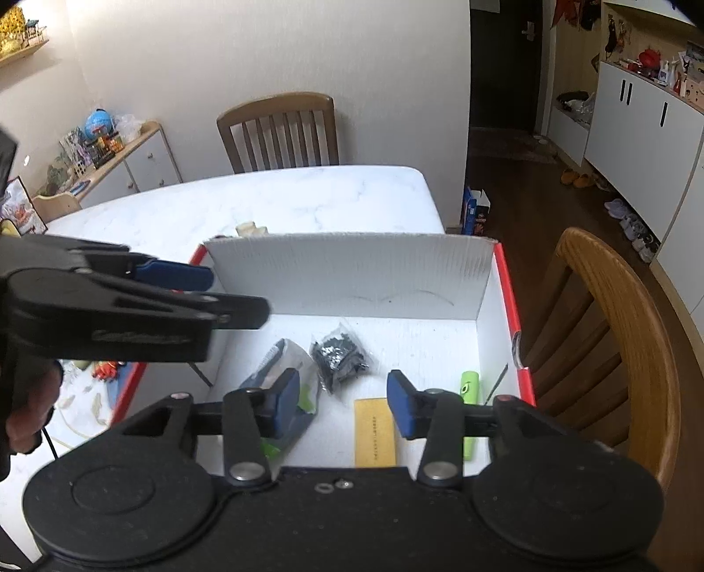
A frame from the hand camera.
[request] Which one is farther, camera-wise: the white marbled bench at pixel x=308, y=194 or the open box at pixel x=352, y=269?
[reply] the white marbled bench
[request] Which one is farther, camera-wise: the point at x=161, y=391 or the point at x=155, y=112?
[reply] the point at x=155, y=112
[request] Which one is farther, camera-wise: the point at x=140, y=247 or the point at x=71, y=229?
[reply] the point at x=71, y=229
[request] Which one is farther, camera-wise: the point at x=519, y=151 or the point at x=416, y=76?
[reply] the point at x=519, y=151
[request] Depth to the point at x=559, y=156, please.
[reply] about 206.2 cm
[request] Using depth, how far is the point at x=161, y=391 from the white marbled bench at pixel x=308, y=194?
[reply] about 41.1 cm
